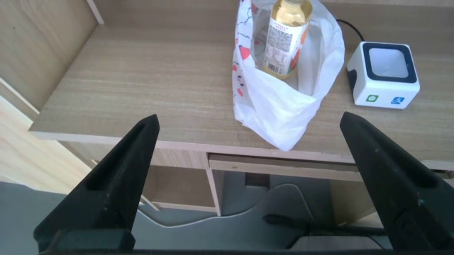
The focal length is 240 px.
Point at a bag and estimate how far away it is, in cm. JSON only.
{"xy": [277, 105], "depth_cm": 31.0}
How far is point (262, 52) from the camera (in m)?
0.506
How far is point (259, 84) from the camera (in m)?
0.319
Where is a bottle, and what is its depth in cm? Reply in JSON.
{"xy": [292, 10], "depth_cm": 35.7}
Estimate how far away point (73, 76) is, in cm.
47.6
